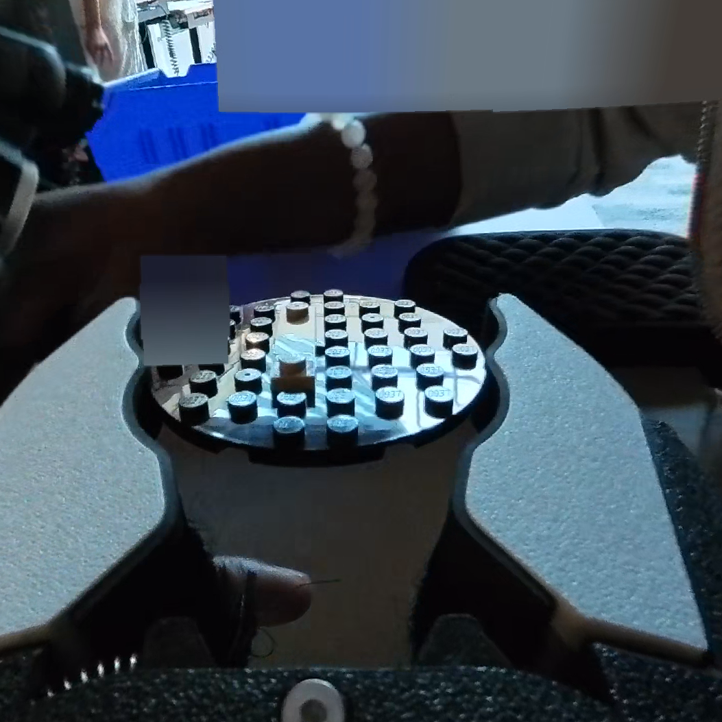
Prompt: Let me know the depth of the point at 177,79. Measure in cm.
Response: In this image, the depth of the point at 177,79 is roughly 50.1 cm.

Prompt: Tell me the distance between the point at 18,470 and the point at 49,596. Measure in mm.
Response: A string stretched from the point at 18,470 to the point at 49,596 would measure 23 mm.

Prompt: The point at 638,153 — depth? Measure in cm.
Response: From where the picture was taken, the point at 638,153 is about 29.4 cm away.

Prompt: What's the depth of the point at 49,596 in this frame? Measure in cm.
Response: The estimated depth of the point at 49,596 from the camera is 6.2 cm.

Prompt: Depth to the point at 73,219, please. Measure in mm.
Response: The point at 73,219 is at a depth of 203 mm.

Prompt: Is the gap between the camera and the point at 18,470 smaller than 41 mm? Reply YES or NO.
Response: NO.

